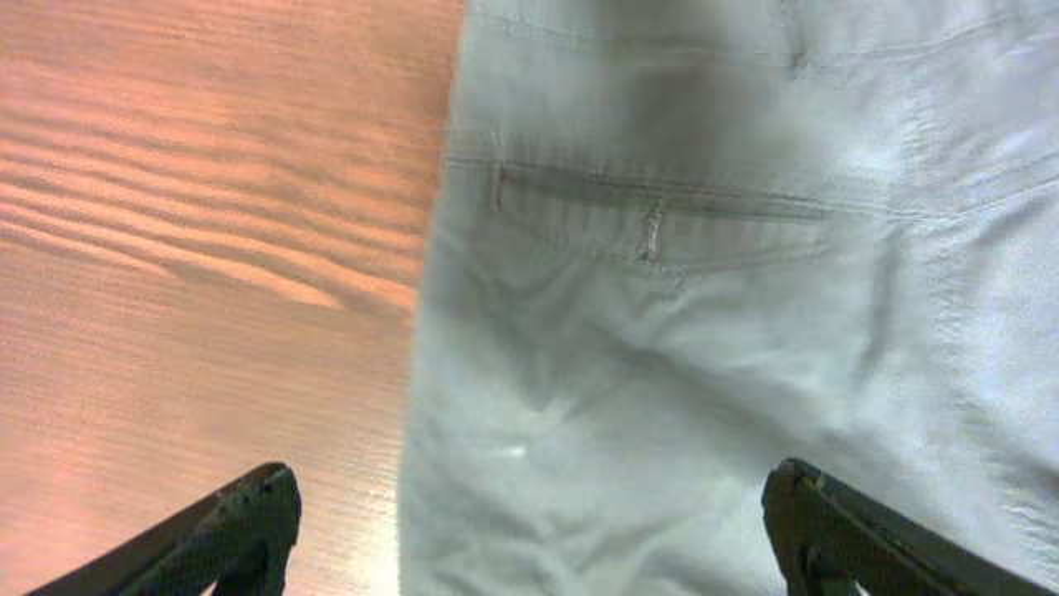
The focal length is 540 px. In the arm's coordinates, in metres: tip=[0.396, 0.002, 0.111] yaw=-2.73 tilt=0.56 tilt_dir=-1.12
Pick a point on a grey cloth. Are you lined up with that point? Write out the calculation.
Grey cloth: at (740, 280)
Where the gripper would land: (537, 413)
Offset right in the image ~ 0.081 m
Offset up in the image ~ 0.054 m
Image right, in the arm's axes = (cos(yaw), sin(yaw)) = (cos(-2.73), sin(-2.73)) = (-0.916, -0.400)
Image up, in the arm's axes = (-sin(yaw), cos(yaw)) = (0.400, -0.916)
Move = offset right * image right + offset up * image up = 0.081 * (-0.916, -0.400) + 0.054 * (0.400, -0.916) = (-0.053, -0.082) m
Goal = tip + move = (0.396, 0.002) + (-0.053, -0.082) = (0.343, -0.080) m
Length of the move = sqrt((-0.053)**2 + (-0.082)**2) = 0.098 m
Lined up (within 0.02 m)? 0.098 >= 0.02, so no
